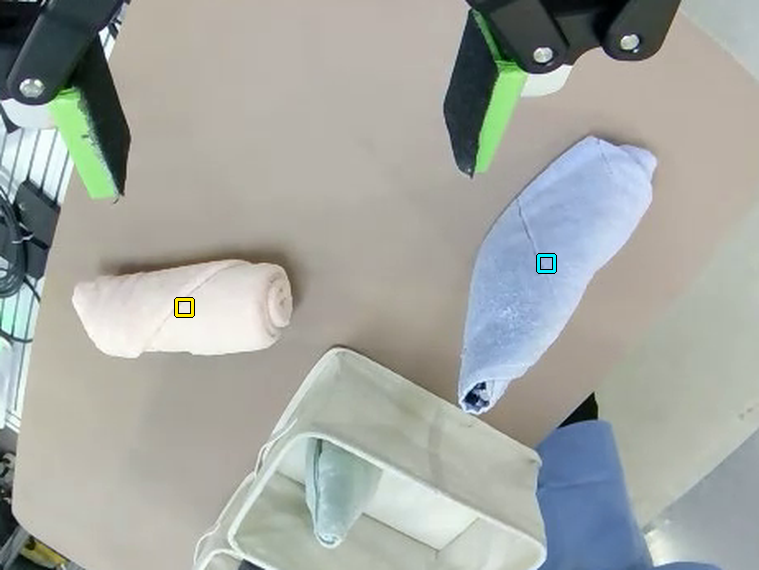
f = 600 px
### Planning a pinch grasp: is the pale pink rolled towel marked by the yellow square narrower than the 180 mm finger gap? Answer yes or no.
yes

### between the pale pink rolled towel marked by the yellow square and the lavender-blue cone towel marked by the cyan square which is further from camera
the pale pink rolled towel

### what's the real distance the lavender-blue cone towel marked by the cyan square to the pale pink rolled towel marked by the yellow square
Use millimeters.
around 332 mm

